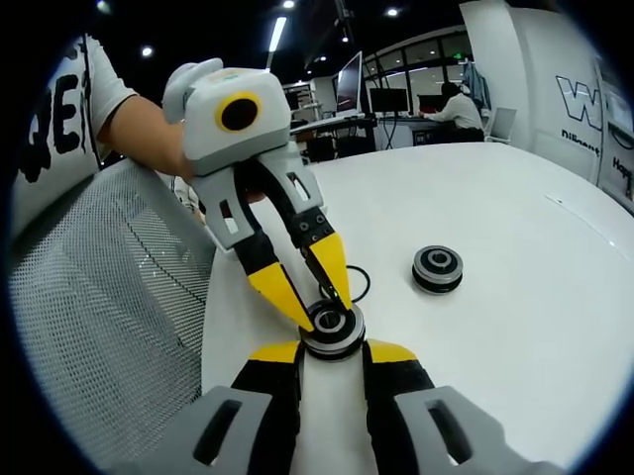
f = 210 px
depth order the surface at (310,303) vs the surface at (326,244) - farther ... the surface at (310,303)
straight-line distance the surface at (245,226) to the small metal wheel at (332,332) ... 3 in
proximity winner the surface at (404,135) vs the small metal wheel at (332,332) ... the small metal wheel at (332,332)
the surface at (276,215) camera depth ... 12 in
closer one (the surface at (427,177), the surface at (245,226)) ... the surface at (245,226)
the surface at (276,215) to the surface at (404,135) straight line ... 71 in
